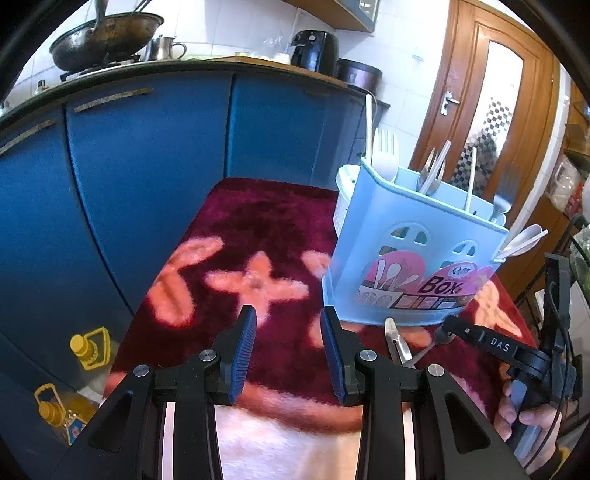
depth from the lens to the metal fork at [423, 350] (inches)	7
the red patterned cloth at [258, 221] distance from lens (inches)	12
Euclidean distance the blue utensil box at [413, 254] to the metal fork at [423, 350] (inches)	4
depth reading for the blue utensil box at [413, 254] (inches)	6
